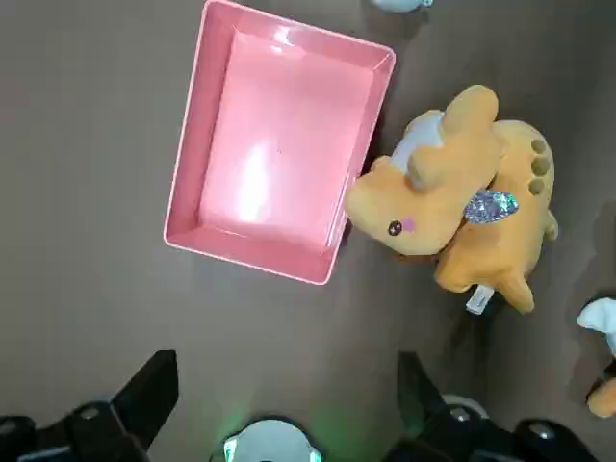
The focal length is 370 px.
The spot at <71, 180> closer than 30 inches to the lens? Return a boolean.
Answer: true
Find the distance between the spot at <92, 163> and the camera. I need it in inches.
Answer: 23.5 inches
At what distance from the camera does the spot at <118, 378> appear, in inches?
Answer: 27.2 inches
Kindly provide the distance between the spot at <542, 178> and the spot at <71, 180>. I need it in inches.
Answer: 27.4 inches
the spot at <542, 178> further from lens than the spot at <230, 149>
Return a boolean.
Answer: false
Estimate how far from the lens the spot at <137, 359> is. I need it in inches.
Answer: 26.8 inches
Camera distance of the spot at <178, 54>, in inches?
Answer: 21.8 inches
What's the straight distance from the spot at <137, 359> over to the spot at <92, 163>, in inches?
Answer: 14.0 inches
